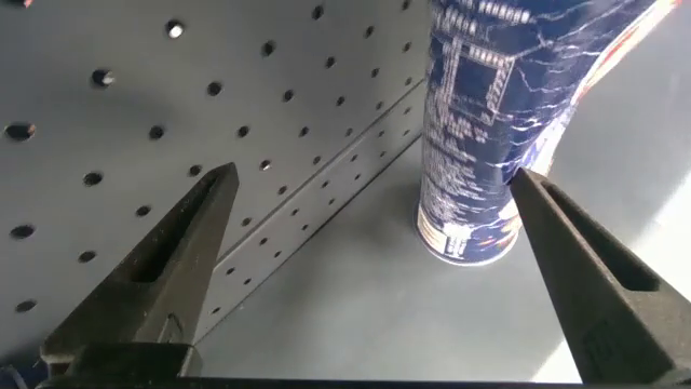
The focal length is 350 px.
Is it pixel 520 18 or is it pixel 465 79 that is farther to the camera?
pixel 465 79

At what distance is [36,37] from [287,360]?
19.2 centimetres

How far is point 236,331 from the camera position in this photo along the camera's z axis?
22.5 centimetres

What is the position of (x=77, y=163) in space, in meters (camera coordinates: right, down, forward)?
(-0.083, -0.011, 0.109)

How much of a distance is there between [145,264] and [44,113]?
0.05m

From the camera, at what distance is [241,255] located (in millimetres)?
200

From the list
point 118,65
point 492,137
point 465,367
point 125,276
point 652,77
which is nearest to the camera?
point 125,276

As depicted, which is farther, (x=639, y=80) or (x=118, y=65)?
(x=639, y=80)

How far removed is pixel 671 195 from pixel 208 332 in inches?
12.20

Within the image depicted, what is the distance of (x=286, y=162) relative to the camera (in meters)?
0.18

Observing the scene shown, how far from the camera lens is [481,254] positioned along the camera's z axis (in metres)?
0.20

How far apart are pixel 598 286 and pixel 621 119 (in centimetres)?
24.0

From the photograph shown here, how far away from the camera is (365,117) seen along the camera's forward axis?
202mm

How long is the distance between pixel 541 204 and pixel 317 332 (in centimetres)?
15.8

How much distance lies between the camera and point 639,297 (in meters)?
0.07

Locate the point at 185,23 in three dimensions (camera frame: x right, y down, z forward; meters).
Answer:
(-0.048, -0.052, 0.106)

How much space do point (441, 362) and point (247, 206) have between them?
13.9 centimetres

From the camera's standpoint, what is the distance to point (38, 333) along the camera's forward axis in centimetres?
13.8

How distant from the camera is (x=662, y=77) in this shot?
27.2cm

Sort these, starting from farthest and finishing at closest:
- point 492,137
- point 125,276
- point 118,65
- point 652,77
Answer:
point 652,77 → point 492,137 → point 118,65 → point 125,276

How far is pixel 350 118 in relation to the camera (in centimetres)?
19.3

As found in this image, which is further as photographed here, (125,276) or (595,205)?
(595,205)

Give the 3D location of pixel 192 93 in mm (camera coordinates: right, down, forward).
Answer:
(-52, -36, 121)
